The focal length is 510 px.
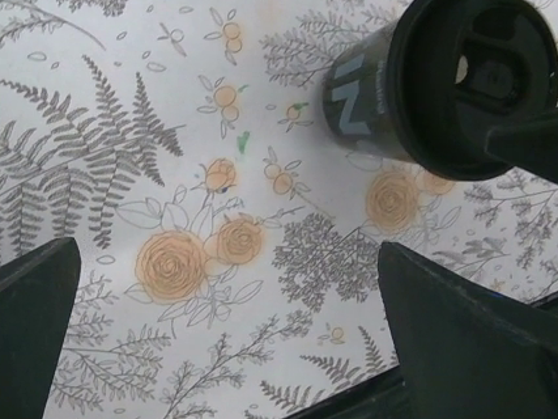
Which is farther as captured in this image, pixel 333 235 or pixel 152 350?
pixel 333 235

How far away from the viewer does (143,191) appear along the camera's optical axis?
0.890ft

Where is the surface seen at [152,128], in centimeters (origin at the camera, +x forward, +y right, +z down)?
(27.0, -6.8, -4.3)

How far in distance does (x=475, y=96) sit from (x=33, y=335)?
7.46 inches

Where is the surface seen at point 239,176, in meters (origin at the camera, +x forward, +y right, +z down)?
(0.293, -0.023, -0.019)

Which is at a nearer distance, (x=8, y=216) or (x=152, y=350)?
(x=8, y=216)

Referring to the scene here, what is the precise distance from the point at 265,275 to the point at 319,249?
38 mm

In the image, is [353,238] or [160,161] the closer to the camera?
[160,161]

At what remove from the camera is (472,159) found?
22.7 cm

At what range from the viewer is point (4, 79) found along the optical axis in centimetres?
23.8

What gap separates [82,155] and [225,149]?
78 mm

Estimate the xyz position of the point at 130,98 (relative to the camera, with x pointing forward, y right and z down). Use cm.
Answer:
(26.3, -7.9, -5.8)

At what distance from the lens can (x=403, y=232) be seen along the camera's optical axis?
0.343 metres

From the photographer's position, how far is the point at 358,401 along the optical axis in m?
0.344

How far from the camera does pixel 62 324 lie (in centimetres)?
13.4

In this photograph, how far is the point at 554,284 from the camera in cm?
40.4

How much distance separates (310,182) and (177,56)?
0.107m

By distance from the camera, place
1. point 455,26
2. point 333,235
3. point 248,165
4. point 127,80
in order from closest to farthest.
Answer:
point 455,26 → point 127,80 → point 248,165 → point 333,235

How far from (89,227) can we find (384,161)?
185 millimetres

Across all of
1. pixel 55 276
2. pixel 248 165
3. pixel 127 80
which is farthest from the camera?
pixel 248 165

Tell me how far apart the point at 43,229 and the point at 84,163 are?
4.0cm

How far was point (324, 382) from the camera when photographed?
0.330 metres

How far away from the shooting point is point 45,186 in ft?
0.821
